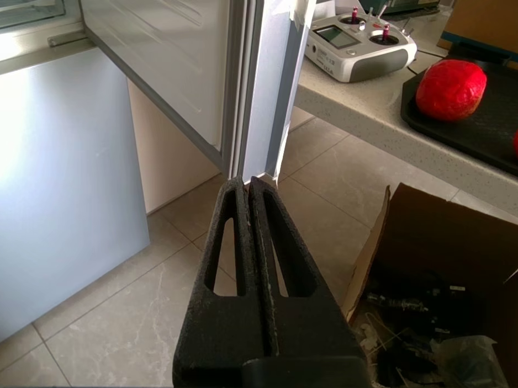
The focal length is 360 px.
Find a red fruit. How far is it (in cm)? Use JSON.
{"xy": [452, 86], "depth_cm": 46.3}
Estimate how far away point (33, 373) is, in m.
1.043
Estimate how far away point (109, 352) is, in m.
1.092
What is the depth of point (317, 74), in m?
0.603
